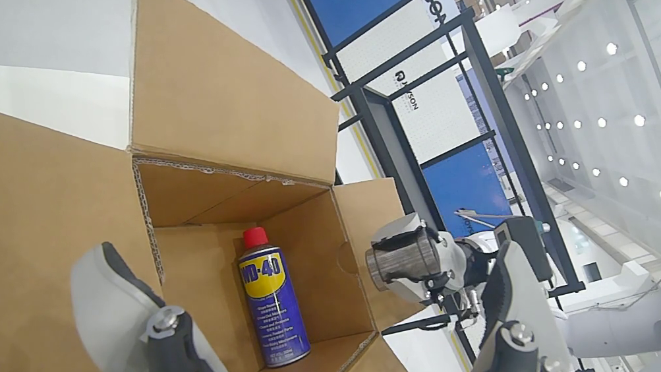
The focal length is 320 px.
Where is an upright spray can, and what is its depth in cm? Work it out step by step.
Position in the image: (272, 306)
Edge pixels: (248, 302), (294, 289)
Span in pixels = sqrt((294 - 248)**2 + (302 - 289)**2) = 48 px
Real span ~ 6.6 cm
Depth = focal length * real span / span in pixels = 320 * 6.6 / 48 = 44.0 cm
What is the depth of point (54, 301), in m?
0.13
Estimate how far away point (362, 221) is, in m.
0.49
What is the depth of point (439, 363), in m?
2.79
